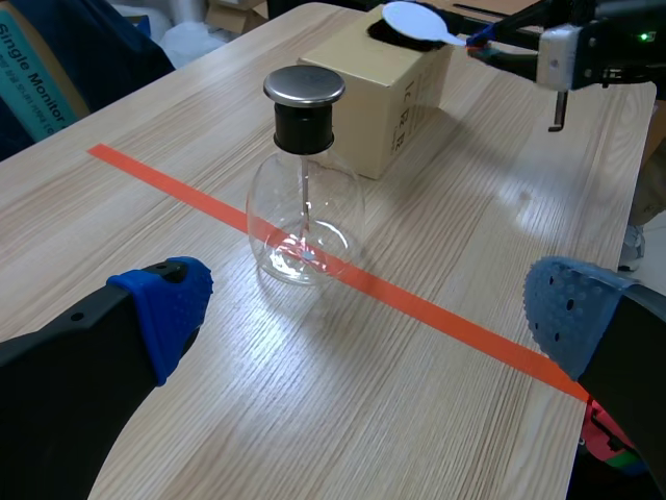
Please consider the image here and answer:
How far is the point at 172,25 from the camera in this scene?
1.860m

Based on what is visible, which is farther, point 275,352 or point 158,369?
point 275,352

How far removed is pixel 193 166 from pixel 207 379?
243 mm

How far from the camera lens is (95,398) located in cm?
7.4

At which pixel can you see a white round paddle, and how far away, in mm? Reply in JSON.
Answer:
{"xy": [413, 19], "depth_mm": 401}

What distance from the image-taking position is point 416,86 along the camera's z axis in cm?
40.9

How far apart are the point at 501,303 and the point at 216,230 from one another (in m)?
0.254

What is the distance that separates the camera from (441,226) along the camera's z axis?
38.5 cm

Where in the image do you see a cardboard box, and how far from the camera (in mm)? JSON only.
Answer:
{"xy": [369, 94], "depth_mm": 359}

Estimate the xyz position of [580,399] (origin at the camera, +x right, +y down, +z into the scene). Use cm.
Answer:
(16.7, 9.7, 27.9)

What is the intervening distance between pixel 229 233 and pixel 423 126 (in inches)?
10.72

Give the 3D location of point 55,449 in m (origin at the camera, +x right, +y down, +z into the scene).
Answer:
(-0.046, 0.031, 0.066)

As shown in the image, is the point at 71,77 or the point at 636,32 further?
the point at 71,77

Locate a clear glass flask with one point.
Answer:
[304,214]

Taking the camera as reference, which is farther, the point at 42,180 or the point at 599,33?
the point at 42,180

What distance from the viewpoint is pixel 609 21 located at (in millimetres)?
298

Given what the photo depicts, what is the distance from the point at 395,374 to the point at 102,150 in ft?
1.301

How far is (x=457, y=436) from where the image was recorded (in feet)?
0.863

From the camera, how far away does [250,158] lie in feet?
1.452

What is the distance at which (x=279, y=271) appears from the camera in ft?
1.065
